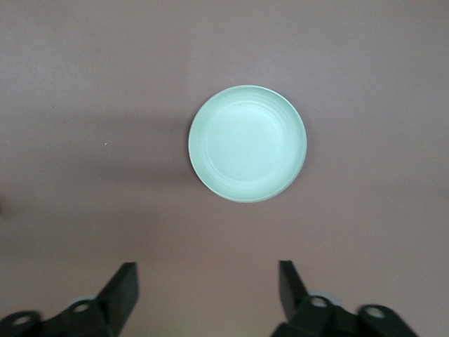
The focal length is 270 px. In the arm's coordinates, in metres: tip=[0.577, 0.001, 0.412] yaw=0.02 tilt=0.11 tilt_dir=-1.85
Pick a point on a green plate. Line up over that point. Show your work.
Green plate: at (248, 140)
Where the gripper would land: (225, 156)
Offset right in the image ≈ 0.047 m
Offset up in the image ≈ 0.033 m
Image right, in the arm's axes = (cos(yaw), sin(yaw)) = (cos(0.02), sin(0.02)) = (1.000, 0.020)
Image up, in the arm's axes = (-sin(yaw), cos(yaw)) = (-0.020, 1.000)
Move = offset right × image right + offset up × image up = 0.047 × (1.000, 0.020) + 0.033 × (-0.020, 1.000) = (0.046, 0.034) m
Goal = tip + move = (0.577, 0.001) + (0.046, 0.034) = (0.623, 0.035) m
Distance to move = √(0.046² + 0.034²) = 0.057 m
Lined up to begin with (within 0.02 m)? 0.057 ≥ 0.02, so no
